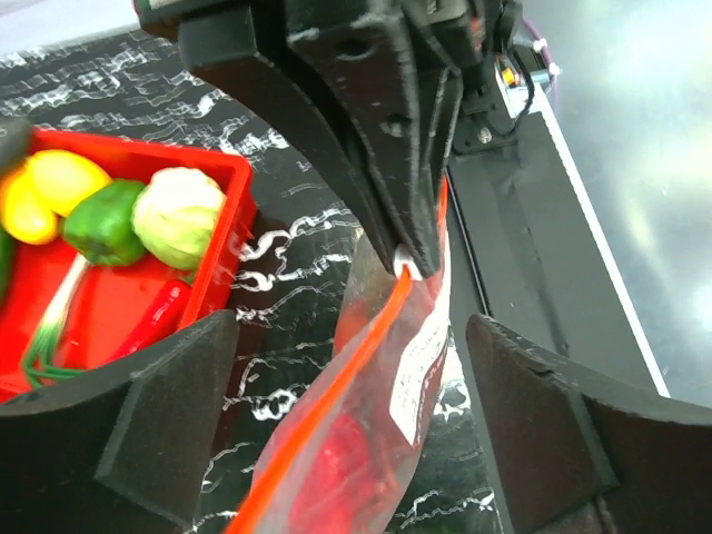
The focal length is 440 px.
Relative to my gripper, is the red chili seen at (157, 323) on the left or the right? left
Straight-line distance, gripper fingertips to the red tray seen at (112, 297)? 42.2 centimetres
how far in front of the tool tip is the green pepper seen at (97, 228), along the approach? 22.2 centimetres
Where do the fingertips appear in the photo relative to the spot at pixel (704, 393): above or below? above
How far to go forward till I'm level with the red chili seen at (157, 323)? 15.0 centimetres
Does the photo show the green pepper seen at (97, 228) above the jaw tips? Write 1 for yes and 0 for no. 1
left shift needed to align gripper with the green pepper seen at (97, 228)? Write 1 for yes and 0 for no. 1
